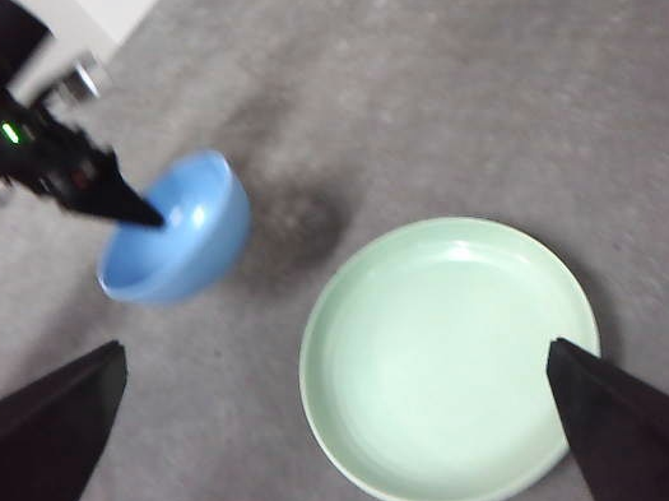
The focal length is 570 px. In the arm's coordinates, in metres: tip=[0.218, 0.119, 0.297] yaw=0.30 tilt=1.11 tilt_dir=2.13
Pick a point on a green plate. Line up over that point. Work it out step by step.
Green plate: pixel (430, 406)
Spot straight below the gripper: below the picture
Offset right in the picture ≈ -0.062 m
Offset up in the picture ≈ 0.091 m
Picture right, in the arm's axes = (cos(yaw), sin(yaw)) = (cos(0.30), sin(0.30)) = (0.955, 0.296)
Picture up, in the arm's axes = (-sin(yaw), cos(yaw)) = (-0.296, 0.955)
Move = offset right × picture right + offset up × picture up = -0.062 × (0.955, 0.296) + 0.091 × (-0.296, 0.955) = (-0.086, 0.069) m
New position = tip + move = (0.218, 0.119) + (-0.086, 0.069) = (0.132, 0.188) m
Length of the move = √((-0.086)² + 0.069²) = 0.110 m
Lined up to begin with (within 0.02 m)? 0.110 ≥ 0.02, so no
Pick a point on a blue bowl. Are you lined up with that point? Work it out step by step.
Blue bowl: pixel (135, 259)
Spot straight below the gripper: below the picture
Offset right in the picture ≈ -0.284 m
Offset up in the picture ≈ 0.229 m
Picture right, in the arm's axes = (cos(yaw), sin(yaw)) = (cos(0.30), sin(0.30)) = (0.955, 0.296)
Picture up, in the arm's axes = (-sin(yaw), cos(yaw)) = (-0.296, 0.955)
Move = offset right × picture right + offset up × picture up = -0.284 × (0.955, 0.296) + 0.229 × (-0.296, 0.955) = (-0.339, 0.135) m
New position = tip + move = (0.218, 0.119) + (-0.339, 0.135) = (-0.121, 0.254) m
Length of the move = √((-0.339)² + 0.135²) = 0.365 m
Lined up (within 0.02 m)? 0.365 ≥ 0.02, so no
